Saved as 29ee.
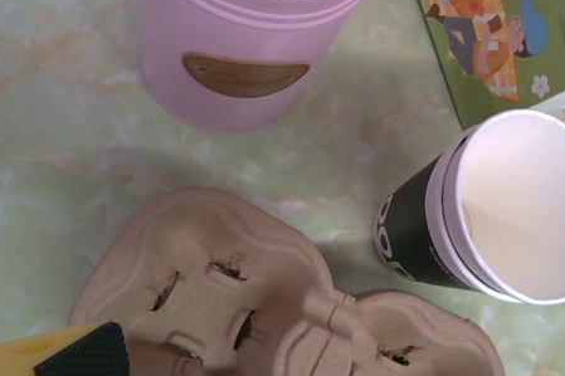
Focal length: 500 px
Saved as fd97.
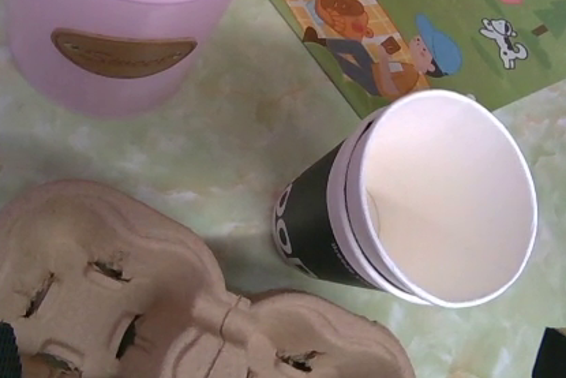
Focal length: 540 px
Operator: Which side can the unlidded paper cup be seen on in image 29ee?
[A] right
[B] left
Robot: A
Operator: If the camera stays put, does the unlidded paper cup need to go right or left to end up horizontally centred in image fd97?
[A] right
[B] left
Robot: B
